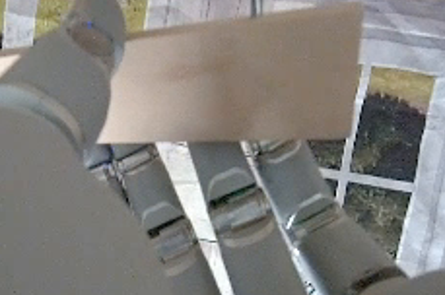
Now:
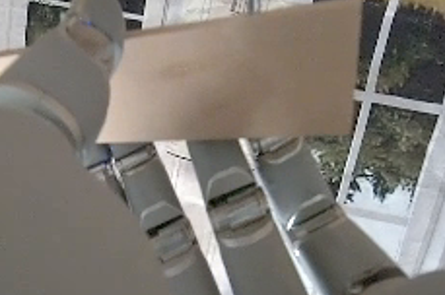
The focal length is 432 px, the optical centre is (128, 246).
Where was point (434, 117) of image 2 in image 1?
[407, 194]
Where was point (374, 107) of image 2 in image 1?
[350, 186]
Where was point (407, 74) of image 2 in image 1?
[378, 155]
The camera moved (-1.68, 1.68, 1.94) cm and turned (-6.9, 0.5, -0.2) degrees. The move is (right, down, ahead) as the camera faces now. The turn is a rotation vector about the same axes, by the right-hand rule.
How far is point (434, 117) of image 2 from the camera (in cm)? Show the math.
Same point in image 1: (407, 194)
Lens distortion: small, but non-square pixels can throw off triangulation
Estimated depth ≈ 50.2 cm
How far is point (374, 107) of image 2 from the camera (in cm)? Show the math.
Same point in image 1: (350, 186)
Lens distortion: small, but non-square pixels can throw off triangulation
Estimated depth ≈ 50.8 cm
